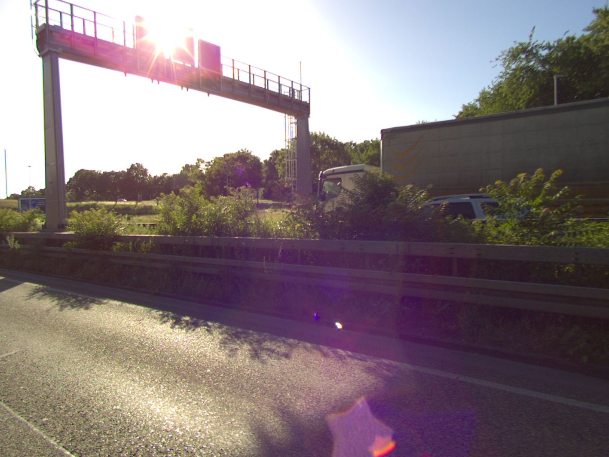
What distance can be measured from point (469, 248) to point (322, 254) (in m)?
2.53

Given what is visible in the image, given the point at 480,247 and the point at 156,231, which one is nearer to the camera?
the point at 480,247

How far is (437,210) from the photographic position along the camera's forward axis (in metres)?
6.58

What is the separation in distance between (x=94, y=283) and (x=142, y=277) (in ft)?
5.73

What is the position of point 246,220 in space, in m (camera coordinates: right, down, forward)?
(-1.28, -0.17, 9.36)

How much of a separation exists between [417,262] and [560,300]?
1.72m

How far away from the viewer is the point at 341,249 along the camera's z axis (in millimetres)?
6857

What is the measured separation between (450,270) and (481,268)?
1.67ft

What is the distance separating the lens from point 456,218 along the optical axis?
253 inches

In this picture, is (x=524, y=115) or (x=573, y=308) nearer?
(x=573, y=308)

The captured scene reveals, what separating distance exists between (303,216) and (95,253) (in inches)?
254

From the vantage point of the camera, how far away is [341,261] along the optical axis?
7494 mm

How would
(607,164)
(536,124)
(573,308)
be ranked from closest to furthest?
(573,308)
(607,164)
(536,124)

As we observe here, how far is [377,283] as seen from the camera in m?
6.33

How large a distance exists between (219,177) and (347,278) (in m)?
70.5

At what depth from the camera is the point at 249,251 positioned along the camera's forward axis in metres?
8.28

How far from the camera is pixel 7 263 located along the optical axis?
14.0 metres

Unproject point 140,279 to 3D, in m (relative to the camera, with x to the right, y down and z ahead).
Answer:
(-3.67, 1.10, 9.30)

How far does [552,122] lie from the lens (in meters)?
11.9

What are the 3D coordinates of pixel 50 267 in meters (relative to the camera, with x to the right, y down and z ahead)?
(-7.54, 1.14, 12.14)

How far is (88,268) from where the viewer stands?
11027 millimetres

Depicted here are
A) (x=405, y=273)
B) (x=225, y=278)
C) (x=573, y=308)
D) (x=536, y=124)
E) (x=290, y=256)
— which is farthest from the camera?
(x=536, y=124)

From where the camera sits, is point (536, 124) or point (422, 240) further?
point (536, 124)
